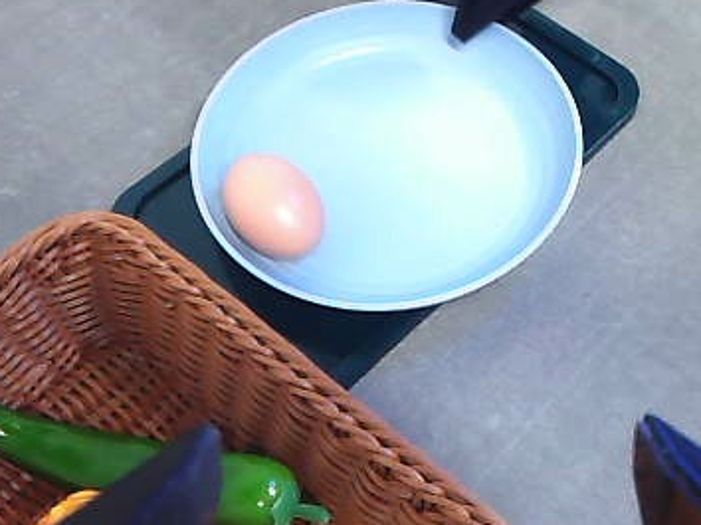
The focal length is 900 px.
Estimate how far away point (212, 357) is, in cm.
38.6
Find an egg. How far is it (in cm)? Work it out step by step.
Pixel: (272, 207)
Edges: (232, 165), (313, 246)
Apparent size = √((313 − 232)² + (246 − 165)²) = 115 px
Actual size ≈ 5.5 cm
Depth = focal length × actual size / apparent size = 900 × 5.5 / 115 = 43.0 cm
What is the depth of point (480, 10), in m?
0.486
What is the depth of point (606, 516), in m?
0.390
